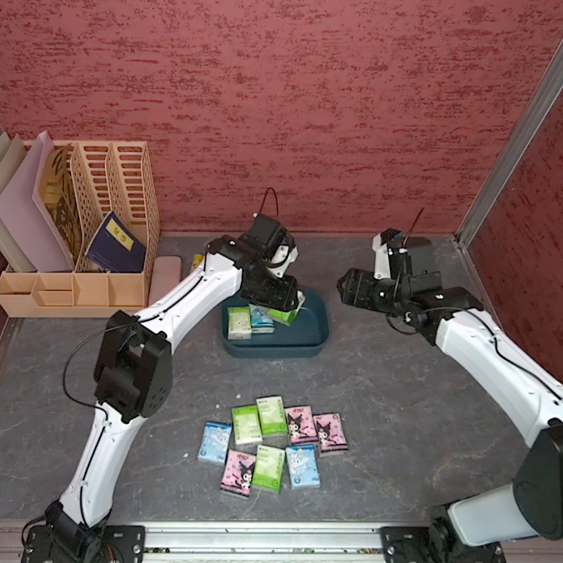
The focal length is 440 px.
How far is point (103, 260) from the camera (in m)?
1.021
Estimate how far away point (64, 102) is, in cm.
97.4
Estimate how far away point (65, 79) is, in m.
0.928
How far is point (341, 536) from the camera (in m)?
0.788
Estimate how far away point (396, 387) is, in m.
0.961
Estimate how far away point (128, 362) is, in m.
0.610
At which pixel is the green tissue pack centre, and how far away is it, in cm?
(271, 411), 88.4 cm
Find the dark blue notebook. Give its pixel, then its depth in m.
(116, 245), 1.068 m
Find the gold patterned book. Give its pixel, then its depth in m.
(61, 198), 1.037 m
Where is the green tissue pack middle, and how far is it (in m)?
(247, 427), 0.868 m
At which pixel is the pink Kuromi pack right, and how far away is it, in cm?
(330, 428), 86.8 cm
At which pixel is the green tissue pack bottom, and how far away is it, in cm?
(269, 466), 82.2 cm
